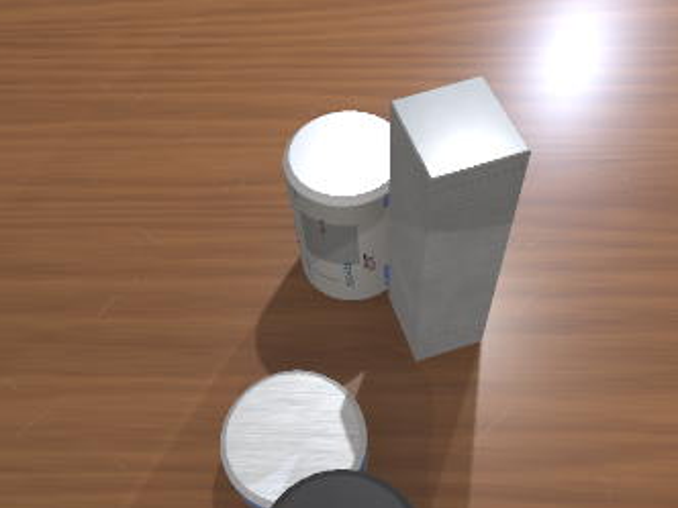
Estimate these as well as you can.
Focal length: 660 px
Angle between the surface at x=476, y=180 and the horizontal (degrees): 90
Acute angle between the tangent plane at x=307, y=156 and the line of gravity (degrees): 90
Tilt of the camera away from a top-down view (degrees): 35
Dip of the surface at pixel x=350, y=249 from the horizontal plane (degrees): 90
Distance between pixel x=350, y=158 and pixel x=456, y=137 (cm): 10
